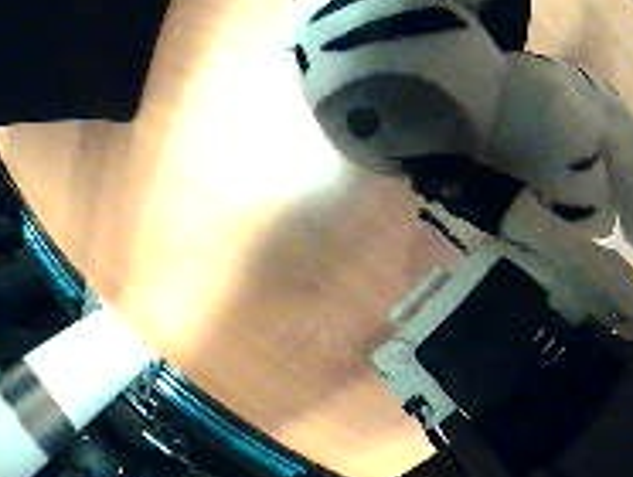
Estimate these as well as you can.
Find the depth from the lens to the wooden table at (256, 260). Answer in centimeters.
14.4 centimeters

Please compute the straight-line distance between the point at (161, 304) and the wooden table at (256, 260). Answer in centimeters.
10.0 centimeters

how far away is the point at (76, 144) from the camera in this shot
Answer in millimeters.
151 millimeters

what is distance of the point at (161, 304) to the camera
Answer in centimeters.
17.4 centimeters

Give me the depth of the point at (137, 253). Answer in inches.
6.5 inches

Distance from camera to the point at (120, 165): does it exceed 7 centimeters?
yes

